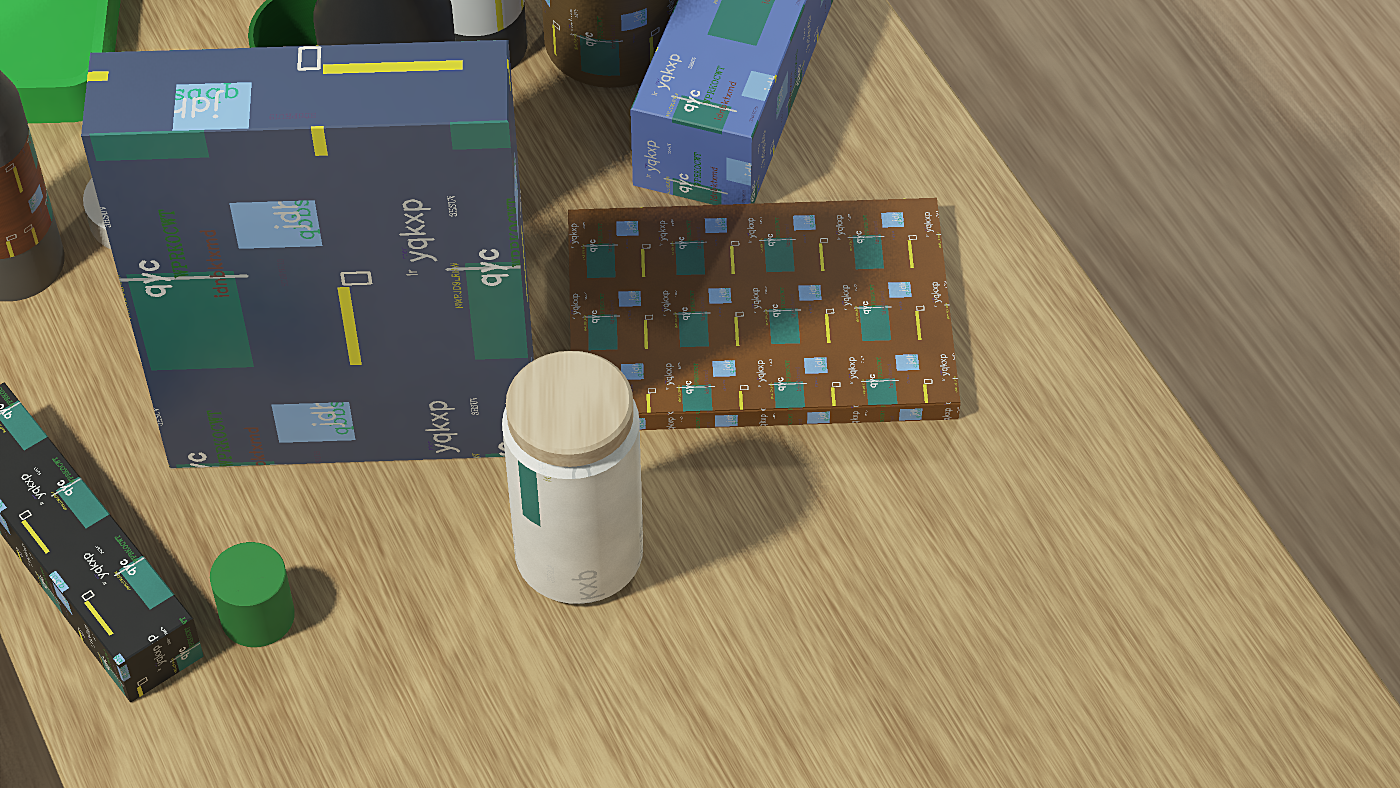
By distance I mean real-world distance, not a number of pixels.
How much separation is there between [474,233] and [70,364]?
32.9 centimetres

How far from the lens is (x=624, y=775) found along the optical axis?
4.997 feet

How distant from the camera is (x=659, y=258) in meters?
1.704

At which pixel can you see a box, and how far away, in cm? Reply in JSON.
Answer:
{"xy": [316, 246], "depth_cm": 147.9}

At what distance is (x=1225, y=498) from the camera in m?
1.624

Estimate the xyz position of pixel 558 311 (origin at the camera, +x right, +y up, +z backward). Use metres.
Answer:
(-0.083, 0.048, -1.701)

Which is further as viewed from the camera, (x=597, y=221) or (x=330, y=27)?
(x=597, y=221)

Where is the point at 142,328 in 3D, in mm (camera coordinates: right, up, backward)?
(-294, 35, -1529)

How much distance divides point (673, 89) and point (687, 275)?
111 mm

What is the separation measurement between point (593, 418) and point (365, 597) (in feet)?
0.645

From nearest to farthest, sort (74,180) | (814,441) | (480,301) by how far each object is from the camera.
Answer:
1. (480,301)
2. (814,441)
3. (74,180)

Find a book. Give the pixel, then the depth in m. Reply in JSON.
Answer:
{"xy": [768, 311], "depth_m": 1.681}

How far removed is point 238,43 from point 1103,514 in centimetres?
62.6

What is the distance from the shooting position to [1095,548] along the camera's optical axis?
160.5 cm

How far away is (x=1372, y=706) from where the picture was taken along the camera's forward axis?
1547 millimetres

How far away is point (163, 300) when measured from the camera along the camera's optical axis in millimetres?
1510

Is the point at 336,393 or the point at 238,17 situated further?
the point at 238,17

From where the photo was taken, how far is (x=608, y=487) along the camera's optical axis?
149.6 centimetres

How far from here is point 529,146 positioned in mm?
1775
